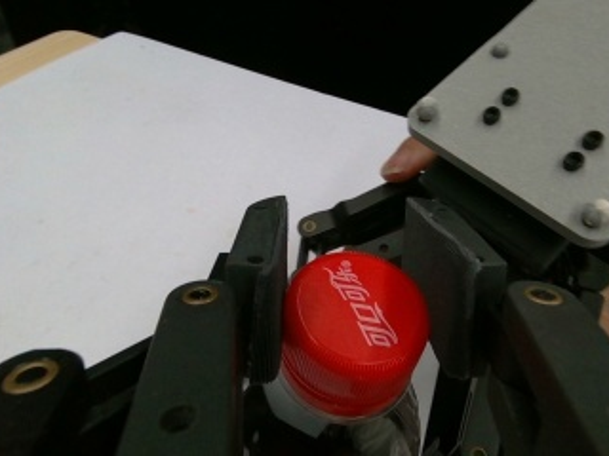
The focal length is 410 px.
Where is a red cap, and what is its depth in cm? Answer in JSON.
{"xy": [354, 310], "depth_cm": 9.1}
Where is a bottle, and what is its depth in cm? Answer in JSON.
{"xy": [335, 407], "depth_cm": 8.4}
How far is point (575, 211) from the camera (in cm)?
8.8
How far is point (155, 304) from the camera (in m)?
0.29
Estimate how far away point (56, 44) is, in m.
0.54
